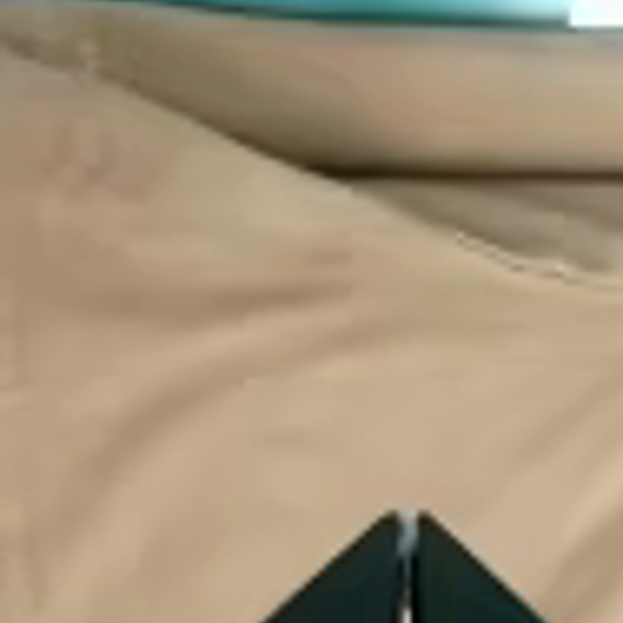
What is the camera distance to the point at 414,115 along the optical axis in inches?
11.87

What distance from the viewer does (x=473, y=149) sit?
12.21 inches

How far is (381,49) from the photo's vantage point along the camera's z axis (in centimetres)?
29.5

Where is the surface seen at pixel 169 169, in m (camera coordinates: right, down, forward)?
(-0.025, -0.025, 0.281)

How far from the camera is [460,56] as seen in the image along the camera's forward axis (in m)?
0.302

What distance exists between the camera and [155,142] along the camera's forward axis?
0.912 ft

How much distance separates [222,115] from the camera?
285mm

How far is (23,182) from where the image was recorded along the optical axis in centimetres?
27.2

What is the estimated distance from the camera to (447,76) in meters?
0.302

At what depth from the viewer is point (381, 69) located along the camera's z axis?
29.5 centimetres
